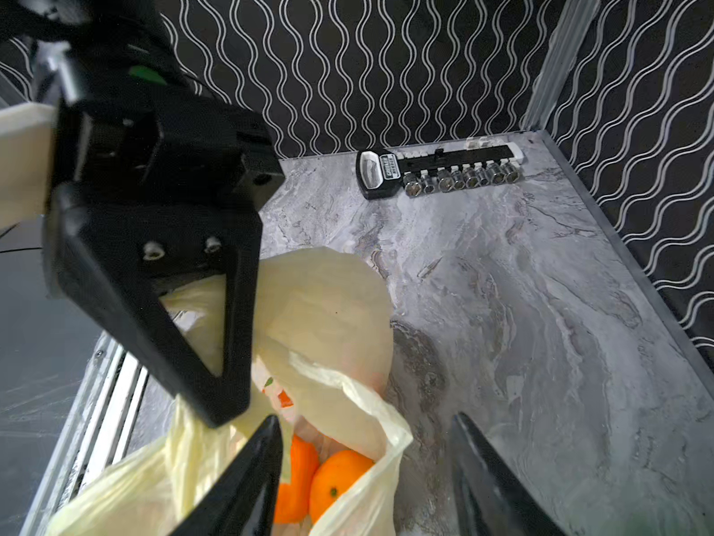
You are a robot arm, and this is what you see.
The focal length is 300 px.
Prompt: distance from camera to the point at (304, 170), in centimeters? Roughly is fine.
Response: That's 62 cm.

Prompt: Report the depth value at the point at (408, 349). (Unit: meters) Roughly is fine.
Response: Its depth is about 0.41 m.

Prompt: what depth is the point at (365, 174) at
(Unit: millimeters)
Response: Around 578 mm.

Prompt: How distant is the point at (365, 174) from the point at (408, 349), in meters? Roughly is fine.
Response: About 0.33 m apart.

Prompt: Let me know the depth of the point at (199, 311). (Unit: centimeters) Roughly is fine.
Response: The point at (199, 311) sits about 12 cm away.

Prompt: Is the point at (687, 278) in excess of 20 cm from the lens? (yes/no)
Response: Yes

